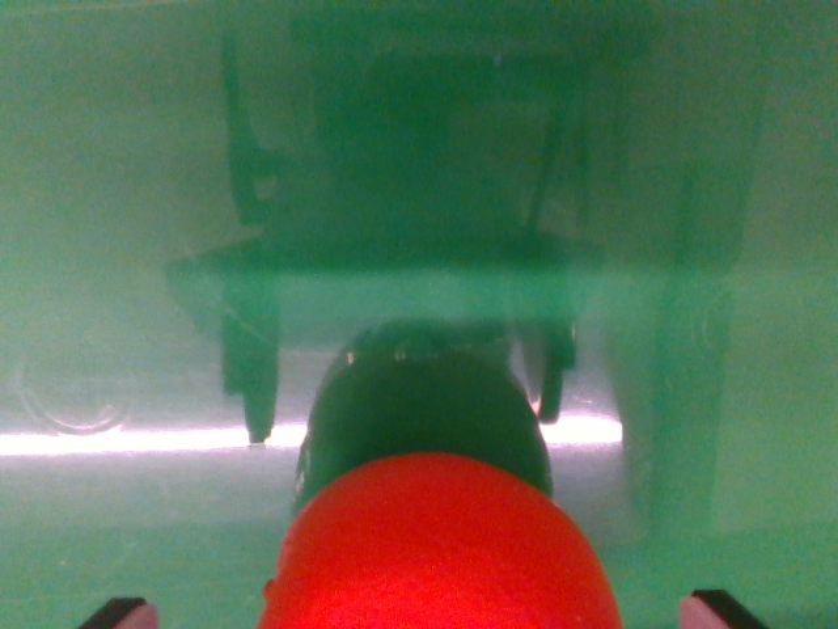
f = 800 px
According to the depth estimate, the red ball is 137 millimeters from the camera.
